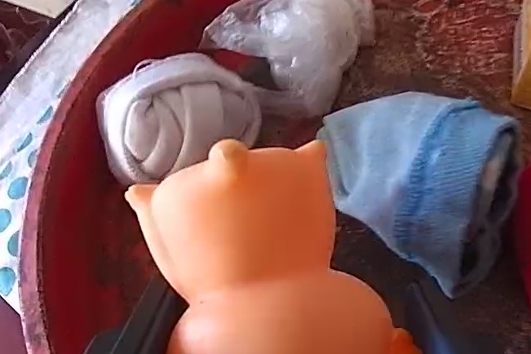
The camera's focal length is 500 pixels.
Which has fewer pixel columns between it and the image's right edge: the orange rubber toy or the blue sock located at (424, 183)?
the blue sock
If the orange rubber toy were pushed sideways until it fit snugly against the blue sock located at (424, 183), which way would it travel in the photo, left or right?
right
Suppose the gripper picks items starting from the bottom of the frame and working up. Which of the orange rubber toy or the grey sock roll does it pick second?
the grey sock roll
When painting this scene from back to front, would the orange rubber toy be painted after the grey sock roll?
yes
